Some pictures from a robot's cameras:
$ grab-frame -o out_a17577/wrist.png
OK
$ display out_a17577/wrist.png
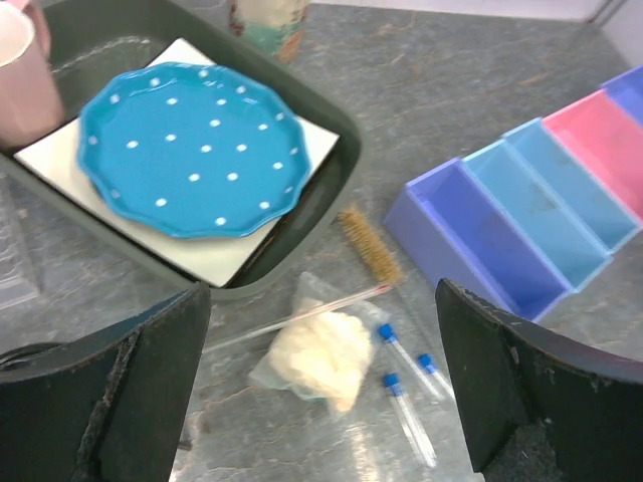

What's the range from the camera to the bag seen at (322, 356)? 32.5 cm.
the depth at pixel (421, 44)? 60.5 cm.
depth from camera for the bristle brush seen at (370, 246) 39.8 cm.
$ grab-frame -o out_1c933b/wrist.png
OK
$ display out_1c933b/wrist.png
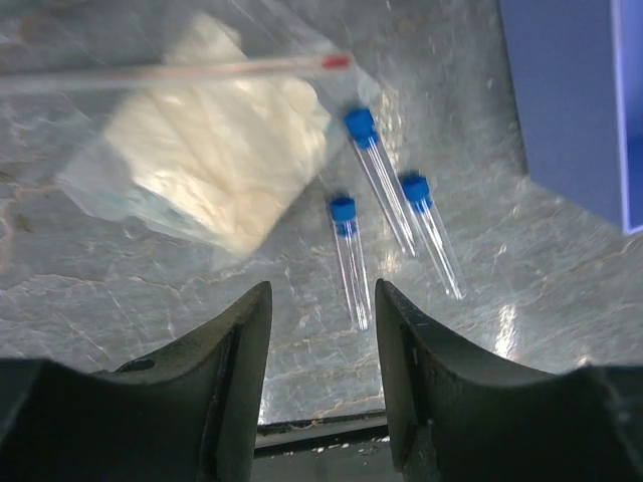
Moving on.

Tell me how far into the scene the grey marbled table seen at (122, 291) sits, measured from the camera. 21.7 cm.
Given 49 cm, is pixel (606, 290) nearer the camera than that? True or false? True.
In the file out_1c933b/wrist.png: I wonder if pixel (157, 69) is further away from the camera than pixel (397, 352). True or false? True.
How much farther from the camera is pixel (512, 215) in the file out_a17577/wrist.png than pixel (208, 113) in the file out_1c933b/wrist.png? 29.6 cm.
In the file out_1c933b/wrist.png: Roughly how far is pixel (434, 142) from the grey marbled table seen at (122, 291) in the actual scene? 18.7 cm.
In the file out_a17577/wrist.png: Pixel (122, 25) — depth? 44.2 cm.
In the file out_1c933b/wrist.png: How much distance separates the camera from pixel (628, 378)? 3.3 cm.
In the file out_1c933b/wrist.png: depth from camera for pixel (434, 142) 20.3 cm.
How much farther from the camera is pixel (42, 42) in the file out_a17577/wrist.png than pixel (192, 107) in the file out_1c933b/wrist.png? 18.8 cm.
